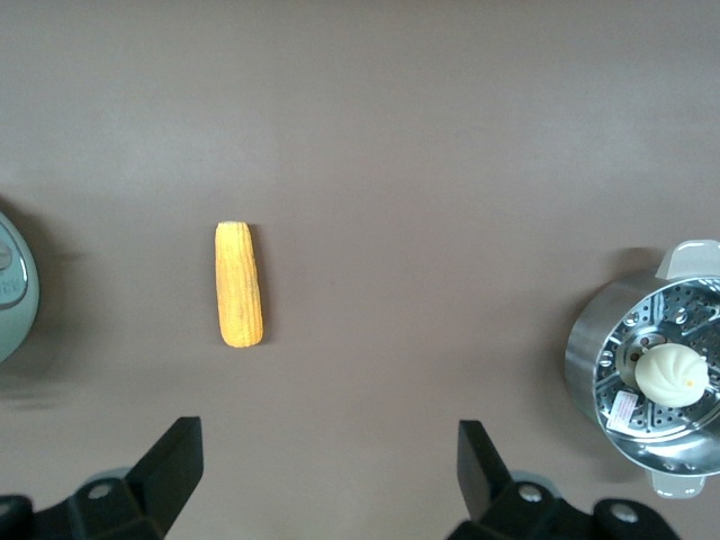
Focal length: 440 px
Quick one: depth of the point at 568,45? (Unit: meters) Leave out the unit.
0.51
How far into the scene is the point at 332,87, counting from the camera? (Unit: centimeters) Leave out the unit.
52
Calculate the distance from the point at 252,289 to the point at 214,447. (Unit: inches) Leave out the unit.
10
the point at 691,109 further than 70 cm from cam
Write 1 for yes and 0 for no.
0
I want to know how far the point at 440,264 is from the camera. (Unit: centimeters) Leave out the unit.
55
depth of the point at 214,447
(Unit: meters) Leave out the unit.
0.60
